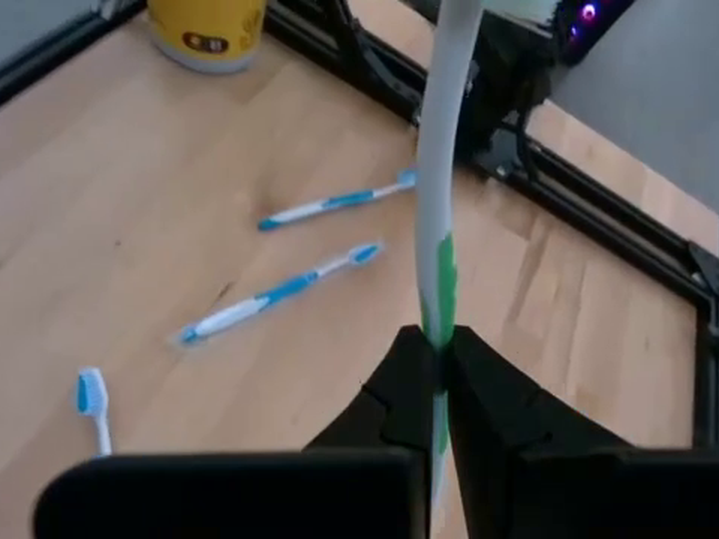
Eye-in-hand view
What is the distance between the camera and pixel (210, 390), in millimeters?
approximately 367 mm

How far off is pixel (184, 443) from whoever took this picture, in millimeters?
approximately 346 mm

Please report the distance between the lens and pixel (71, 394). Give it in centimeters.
approximately 34.0 cm

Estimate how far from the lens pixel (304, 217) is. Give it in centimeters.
approximately 45.5 cm

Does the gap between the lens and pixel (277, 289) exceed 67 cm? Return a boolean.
false

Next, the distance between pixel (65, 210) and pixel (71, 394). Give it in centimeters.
approximately 14.5 cm

